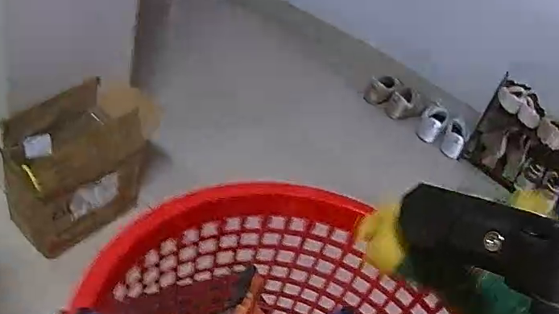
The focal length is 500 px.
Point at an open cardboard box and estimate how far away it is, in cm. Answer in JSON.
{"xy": [76, 163], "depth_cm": 91.2}
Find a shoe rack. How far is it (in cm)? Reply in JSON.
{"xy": [527, 138], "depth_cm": 136.4}
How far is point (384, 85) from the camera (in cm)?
168.0
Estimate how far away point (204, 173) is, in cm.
128.0
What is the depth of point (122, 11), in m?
0.98
